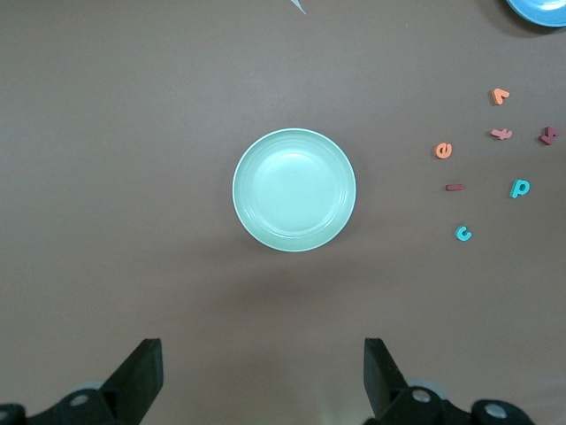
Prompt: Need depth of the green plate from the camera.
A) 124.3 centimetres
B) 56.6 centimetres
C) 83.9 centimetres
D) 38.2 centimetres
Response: B) 56.6 centimetres

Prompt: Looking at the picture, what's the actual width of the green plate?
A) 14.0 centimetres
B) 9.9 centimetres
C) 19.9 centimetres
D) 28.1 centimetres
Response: C) 19.9 centimetres

